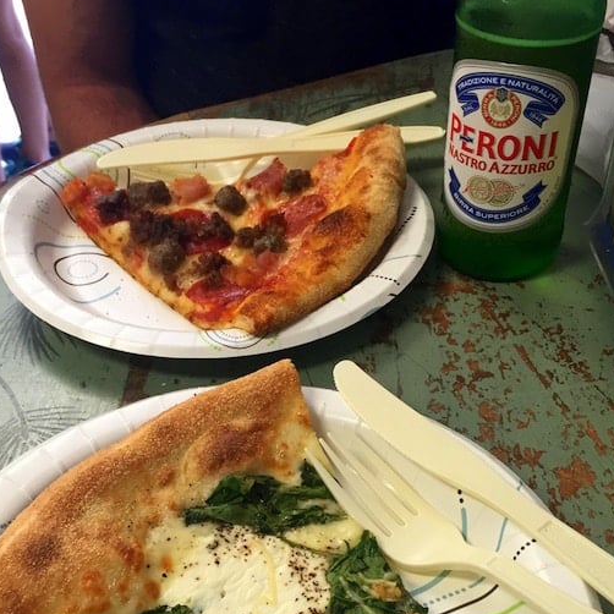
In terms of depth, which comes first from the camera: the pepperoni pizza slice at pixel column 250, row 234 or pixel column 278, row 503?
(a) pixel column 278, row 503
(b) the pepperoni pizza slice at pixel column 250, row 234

(a) pixel column 278, row 503

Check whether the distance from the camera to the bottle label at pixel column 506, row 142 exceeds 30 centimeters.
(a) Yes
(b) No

(a) Yes

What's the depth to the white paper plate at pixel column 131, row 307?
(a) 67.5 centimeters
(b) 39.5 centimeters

(a) 67.5 centimeters

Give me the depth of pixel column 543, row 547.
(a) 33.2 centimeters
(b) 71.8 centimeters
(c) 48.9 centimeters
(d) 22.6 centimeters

(c) 48.9 centimeters

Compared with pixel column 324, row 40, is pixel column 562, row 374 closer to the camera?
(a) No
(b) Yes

(b) Yes

